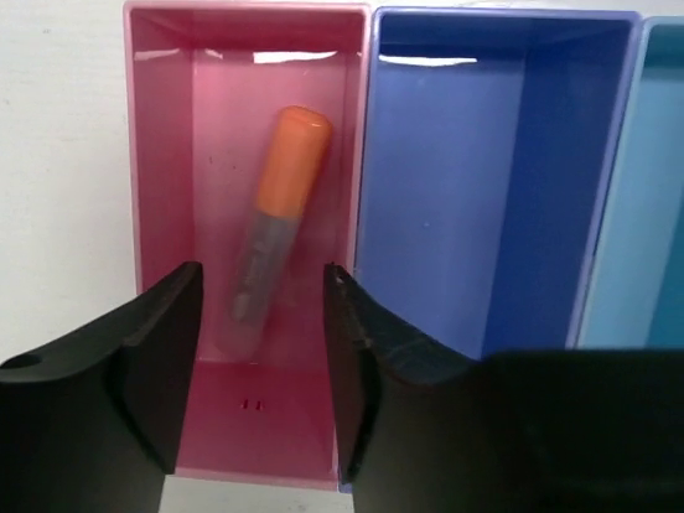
Query: From the wrist camera, does the pink bin seen at column 214, row 67 show up left or right of the gripper? Format: JSON
Result: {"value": "left"}
Query: In this image, is the light blue bin seen at column 636, row 295 less than 0.1 meters from the tips of the fingers? Format: JSON
Result: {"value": false}
Query: Find the depth of the pink bin seen at column 214, row 67. Measure in metres. Roughly is fine. Format: JSON
Result: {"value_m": 0.21}
